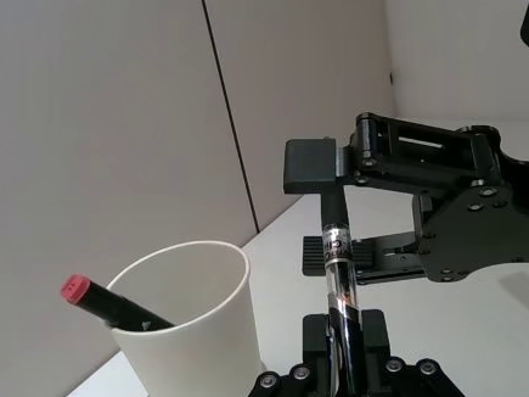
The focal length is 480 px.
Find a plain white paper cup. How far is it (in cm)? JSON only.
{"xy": [197, 367], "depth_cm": 26.7}
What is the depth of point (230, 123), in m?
0.499
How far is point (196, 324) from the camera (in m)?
0.252
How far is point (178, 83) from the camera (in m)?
0.437
